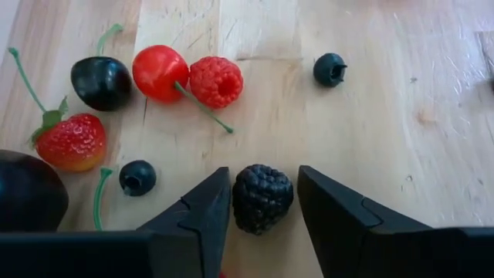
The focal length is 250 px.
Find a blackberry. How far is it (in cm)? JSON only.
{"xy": [262, 196], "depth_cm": 9.5}
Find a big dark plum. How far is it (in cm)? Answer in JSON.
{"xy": [27, 194], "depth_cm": 8.8}
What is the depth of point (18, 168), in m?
0.089
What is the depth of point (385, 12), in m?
0.133
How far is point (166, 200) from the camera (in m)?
0.111
